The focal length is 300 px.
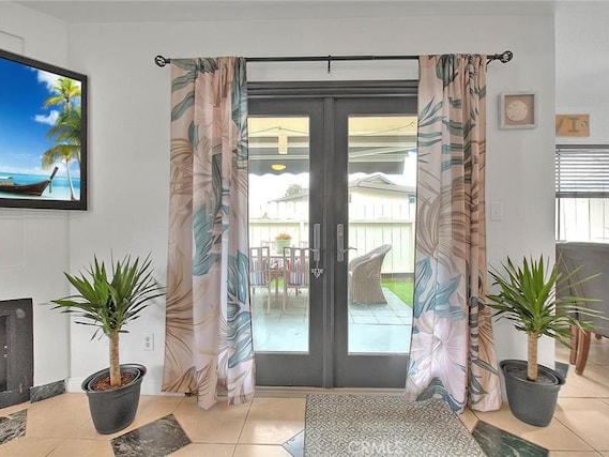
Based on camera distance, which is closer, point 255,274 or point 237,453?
point 237,453

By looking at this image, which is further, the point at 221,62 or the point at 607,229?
the point at 607,229

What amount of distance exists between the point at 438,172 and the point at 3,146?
2726 mm

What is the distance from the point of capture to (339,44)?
79.9 inches

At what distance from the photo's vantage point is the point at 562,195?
3.64 meters

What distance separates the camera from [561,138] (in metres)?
3.69

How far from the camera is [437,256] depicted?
1871mm

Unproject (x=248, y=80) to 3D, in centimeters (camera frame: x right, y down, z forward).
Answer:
(-38, -102, 204)

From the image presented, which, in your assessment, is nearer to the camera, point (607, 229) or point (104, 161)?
point (104, 161)

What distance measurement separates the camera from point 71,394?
6.77 ft

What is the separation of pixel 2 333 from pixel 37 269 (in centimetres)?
44

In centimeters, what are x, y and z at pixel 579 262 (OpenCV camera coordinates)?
(212, 26, 229)

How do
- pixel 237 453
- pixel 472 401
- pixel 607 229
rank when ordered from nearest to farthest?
pixel 237 453 < pixel 472 401 < pixel 607 229

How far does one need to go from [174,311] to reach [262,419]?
34.1 inches

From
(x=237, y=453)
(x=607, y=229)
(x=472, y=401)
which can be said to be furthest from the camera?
(x=607, y=229)

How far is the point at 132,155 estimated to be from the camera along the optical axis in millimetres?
2071

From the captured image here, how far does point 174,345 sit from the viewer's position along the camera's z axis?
1949 mm

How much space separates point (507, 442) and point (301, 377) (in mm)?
1242

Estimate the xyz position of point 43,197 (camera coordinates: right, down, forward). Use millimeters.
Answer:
(-1722, -205, 1944)

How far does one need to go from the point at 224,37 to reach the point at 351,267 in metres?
1.84

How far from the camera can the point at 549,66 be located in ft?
6.49

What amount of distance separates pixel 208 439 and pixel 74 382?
119cm

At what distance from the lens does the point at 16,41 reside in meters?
1.92
